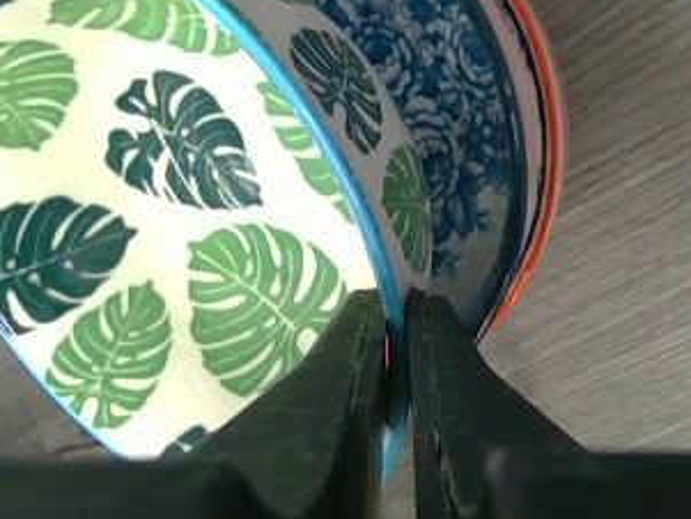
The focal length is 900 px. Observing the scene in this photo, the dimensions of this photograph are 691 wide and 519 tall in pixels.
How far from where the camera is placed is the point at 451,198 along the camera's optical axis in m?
0.156

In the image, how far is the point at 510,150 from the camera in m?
0.157

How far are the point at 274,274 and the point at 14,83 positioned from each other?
66 mm

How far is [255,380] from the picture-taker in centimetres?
20.0

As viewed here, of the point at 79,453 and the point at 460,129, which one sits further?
the point at 79,453

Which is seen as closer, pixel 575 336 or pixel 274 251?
pixel 274 251

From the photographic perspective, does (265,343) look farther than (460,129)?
Yes

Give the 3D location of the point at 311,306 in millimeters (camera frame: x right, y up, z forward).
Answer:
(-7, -10, 193)

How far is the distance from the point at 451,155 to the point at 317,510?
9.9 cm

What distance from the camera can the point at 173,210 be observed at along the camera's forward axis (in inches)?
8.04

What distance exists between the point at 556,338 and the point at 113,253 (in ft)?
0.386

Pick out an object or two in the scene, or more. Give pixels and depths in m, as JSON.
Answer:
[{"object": "blue bowl", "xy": [398, 81], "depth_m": 0.152}, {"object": "red bowl", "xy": [554, 138], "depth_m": 0.178}, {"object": "green leaf-pattern bowl", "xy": [125, 171], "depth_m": 0.202}]

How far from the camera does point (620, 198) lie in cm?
22.5

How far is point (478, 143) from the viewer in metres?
0.156

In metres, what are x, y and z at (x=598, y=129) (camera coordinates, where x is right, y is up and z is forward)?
(0.064, 0.033, 0.225)

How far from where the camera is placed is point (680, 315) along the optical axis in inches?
8.78

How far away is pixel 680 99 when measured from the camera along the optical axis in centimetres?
21.1

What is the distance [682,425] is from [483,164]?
0.371 ft
